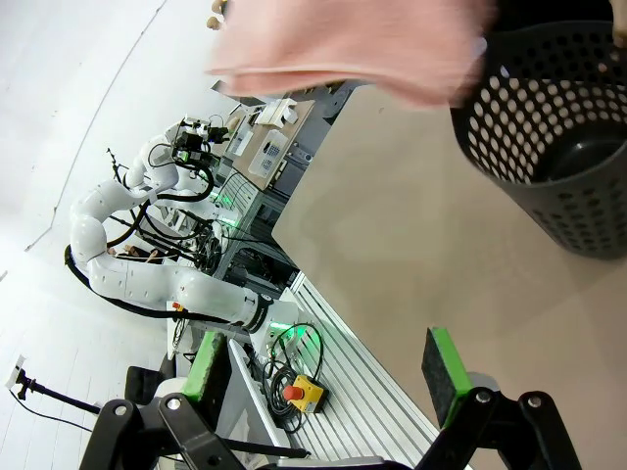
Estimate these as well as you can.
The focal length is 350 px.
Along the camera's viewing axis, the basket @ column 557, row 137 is 39.6 centimeters out.
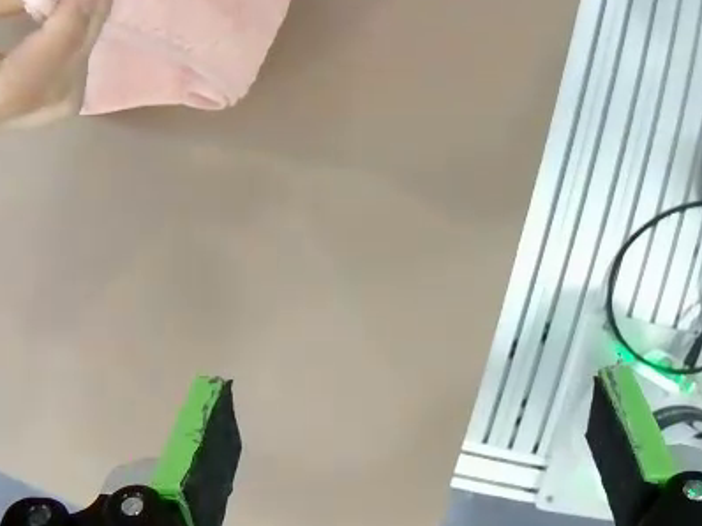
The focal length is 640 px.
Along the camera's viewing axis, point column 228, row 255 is 54.1 centimeters out.
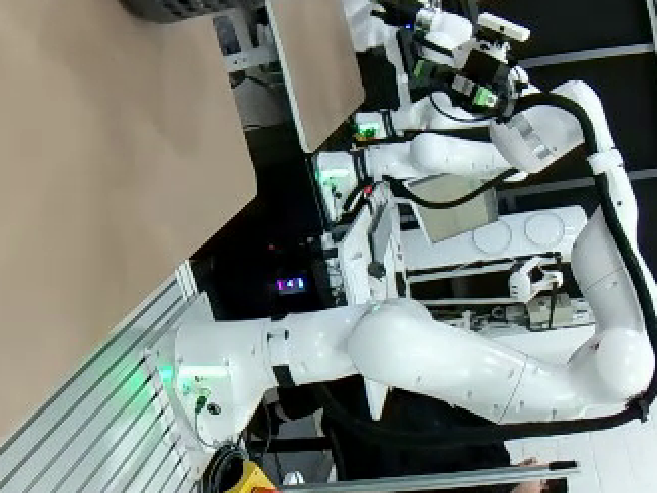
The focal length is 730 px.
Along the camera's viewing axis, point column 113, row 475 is 89.5 centimeters out.
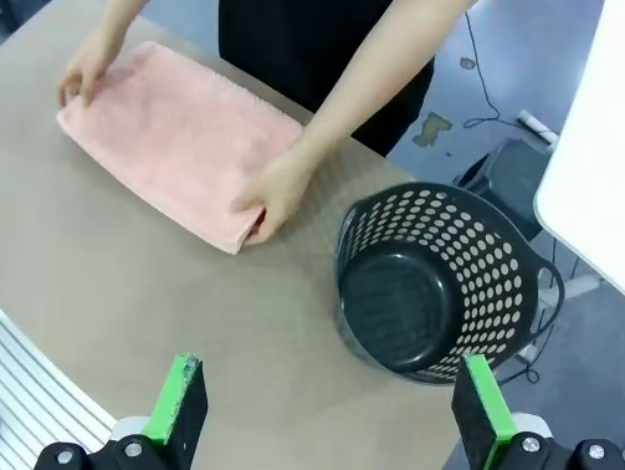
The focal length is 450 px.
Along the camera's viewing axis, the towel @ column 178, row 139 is 70.6 centimeters out.
